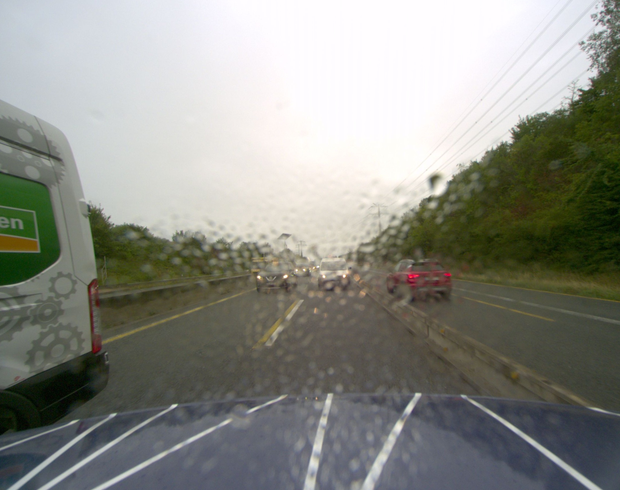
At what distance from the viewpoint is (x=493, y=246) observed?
19.7 m

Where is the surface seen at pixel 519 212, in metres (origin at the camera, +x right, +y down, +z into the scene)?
(15.82, -2.42, 18.50)

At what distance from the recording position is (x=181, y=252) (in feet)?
195

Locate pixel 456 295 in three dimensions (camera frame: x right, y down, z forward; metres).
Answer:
(3.77, 1.28, 6.25)

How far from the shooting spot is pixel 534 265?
49.4ft

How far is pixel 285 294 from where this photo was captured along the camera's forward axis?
547 inches

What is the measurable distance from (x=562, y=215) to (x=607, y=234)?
8.13ft

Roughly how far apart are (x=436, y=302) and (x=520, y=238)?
15.0 metres

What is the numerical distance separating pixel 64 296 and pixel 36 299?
0.61 feet

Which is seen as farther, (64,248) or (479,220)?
(479,220)

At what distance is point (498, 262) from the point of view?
721 inches

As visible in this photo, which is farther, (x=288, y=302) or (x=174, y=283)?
(x=174, y=283)

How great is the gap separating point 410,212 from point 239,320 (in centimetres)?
6257

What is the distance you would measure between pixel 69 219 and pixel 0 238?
0.40m

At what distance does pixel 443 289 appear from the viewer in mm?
6384

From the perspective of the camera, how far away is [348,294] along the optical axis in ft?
41.8

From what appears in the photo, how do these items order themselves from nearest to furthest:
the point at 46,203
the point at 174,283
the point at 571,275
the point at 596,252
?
the point at 46,203
the point at 596,252
the point at 571,275
the point at 174,283

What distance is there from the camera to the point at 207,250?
70711mm

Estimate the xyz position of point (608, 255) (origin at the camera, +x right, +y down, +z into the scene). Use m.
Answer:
(13.29, 0.46, 10.45)

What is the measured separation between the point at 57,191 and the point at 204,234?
77.3 metres

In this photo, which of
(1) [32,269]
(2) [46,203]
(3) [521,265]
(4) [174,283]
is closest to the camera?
(1) [32,269]

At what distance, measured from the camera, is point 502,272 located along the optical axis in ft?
56.1

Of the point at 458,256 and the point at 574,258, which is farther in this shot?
the point at 458,256
